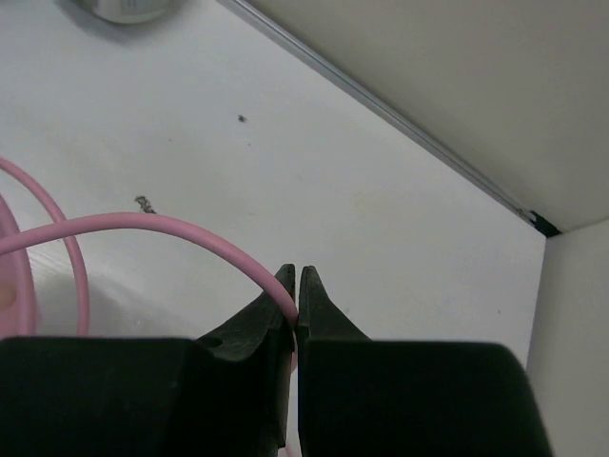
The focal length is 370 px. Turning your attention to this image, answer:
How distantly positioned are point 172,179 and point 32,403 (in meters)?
0.42

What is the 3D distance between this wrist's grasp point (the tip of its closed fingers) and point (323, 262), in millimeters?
319

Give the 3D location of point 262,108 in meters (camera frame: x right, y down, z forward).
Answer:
(-0.068, -0.159, 0.503)

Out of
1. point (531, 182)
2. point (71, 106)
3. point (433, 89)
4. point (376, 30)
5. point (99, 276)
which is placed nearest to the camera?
point (99, 276)

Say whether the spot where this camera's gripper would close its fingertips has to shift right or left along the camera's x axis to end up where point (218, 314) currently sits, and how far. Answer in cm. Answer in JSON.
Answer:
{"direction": "left", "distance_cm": 9.6}

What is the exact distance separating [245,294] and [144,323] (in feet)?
0.35

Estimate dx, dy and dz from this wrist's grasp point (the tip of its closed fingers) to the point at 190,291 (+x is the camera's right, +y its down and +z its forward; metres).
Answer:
(-0.124, 0.051, 0.248)

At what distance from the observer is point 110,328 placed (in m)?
0.36

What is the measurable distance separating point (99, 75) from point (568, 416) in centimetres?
70.7

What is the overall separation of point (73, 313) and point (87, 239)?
0.241 ft

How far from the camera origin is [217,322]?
0.40 m

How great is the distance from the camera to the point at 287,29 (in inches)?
23.02

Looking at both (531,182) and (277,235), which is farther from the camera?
(531,182)

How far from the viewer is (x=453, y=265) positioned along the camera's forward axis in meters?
0.54

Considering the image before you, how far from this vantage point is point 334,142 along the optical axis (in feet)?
1.74

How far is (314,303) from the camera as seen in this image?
0.328ft

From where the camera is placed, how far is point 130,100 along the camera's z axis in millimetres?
436

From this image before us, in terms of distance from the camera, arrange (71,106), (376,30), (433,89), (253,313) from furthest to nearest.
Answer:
(433,89), (376,30), (71,106), (253,313)

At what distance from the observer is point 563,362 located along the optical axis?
51.2 centimetres

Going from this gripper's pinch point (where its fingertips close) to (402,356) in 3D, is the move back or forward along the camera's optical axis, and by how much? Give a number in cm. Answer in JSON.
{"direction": "back", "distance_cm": 11.6}

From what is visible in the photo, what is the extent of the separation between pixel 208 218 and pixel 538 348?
0.51 meters

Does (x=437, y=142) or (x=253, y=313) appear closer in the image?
(x=253, y=313)

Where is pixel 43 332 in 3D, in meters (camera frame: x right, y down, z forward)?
(-0.247, 0.098, 0.339)

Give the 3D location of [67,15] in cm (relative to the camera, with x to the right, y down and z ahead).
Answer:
(-29.1, -24.9, 43.8)

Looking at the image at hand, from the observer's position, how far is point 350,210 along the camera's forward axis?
1.659 feet

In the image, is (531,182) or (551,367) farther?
(531,182)

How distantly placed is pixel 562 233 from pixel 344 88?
0.46m
